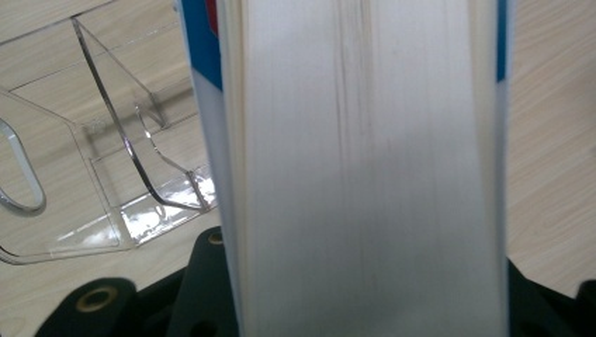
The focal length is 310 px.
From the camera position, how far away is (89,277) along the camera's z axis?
292mm

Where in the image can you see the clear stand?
[106, 174]

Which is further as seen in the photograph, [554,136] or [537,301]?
[554,136]

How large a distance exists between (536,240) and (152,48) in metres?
0.467

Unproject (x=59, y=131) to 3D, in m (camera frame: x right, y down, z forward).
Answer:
(-0.248, -0.039, 0.314)

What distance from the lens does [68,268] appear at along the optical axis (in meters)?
0.292

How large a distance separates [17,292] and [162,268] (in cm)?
13.3

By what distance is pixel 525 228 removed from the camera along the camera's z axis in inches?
12.76

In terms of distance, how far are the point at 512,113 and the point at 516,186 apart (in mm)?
85

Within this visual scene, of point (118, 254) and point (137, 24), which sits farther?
point (118, 254)

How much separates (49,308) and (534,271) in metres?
0.483

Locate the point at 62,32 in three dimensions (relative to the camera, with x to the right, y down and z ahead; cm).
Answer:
(-16.3, -9.4, 20.9)

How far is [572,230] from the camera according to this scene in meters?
0.327

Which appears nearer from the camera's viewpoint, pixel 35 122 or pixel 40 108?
pixel 40 108

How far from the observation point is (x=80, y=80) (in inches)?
12.86

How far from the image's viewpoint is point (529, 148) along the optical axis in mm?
341

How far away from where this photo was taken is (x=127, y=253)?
0.978ft

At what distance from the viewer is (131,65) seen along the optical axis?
0.333 metres
